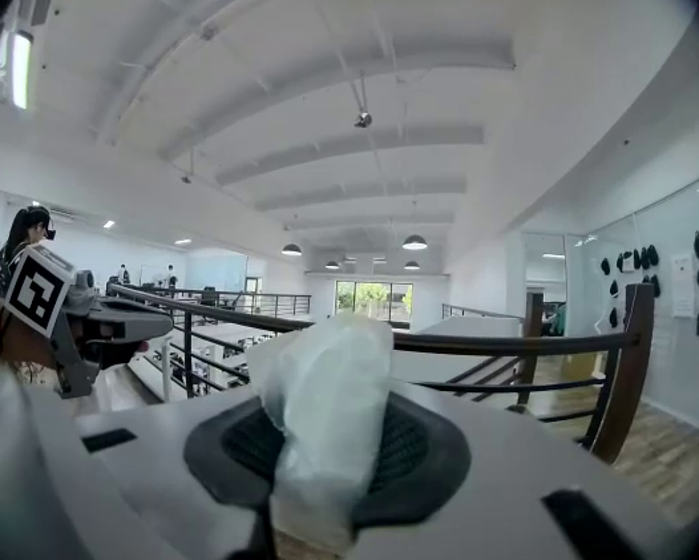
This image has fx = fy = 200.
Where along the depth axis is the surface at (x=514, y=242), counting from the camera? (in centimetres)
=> 267.2cm.
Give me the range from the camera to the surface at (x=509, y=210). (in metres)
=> 2.125m.
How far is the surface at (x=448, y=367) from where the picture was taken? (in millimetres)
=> 1879mm.
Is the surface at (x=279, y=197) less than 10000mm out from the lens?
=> Yes.
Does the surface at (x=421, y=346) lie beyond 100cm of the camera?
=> No.
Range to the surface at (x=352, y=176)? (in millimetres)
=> 4024mm.
